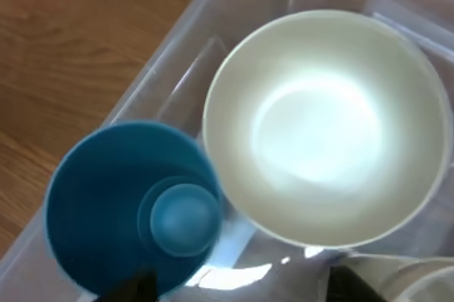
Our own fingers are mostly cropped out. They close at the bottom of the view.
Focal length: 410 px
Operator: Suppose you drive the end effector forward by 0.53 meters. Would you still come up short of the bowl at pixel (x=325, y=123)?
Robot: no
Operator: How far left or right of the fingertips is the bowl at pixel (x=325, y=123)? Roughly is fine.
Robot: right 3 inches
